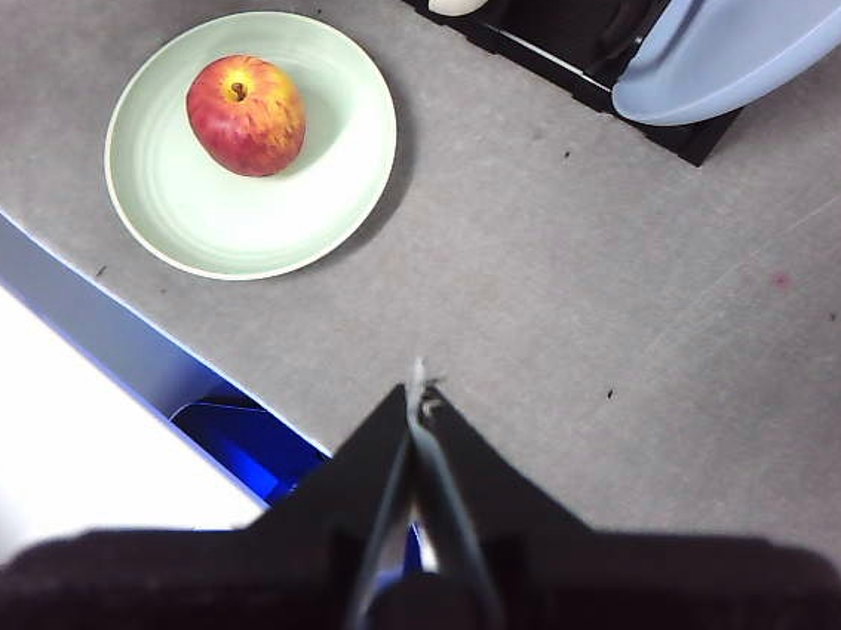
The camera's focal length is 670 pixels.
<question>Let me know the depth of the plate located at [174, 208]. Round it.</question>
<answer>46 centimetres.</answer>
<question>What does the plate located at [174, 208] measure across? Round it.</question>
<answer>20 centimetres.</answer>
